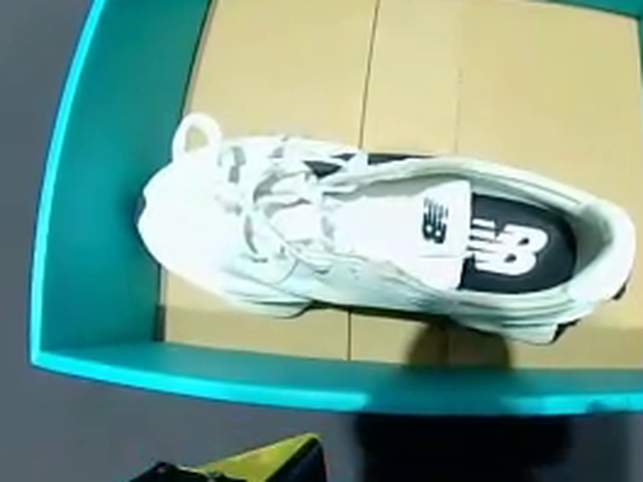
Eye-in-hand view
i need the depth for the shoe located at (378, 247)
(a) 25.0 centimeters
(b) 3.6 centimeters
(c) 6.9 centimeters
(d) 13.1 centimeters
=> a
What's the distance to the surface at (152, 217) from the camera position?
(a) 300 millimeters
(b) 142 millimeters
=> a
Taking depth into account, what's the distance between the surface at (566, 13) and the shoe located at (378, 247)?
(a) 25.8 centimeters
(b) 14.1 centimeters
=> a
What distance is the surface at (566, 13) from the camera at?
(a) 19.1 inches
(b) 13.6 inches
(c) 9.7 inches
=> b
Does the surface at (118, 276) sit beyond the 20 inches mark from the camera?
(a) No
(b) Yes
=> a
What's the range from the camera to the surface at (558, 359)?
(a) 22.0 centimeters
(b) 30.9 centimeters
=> b
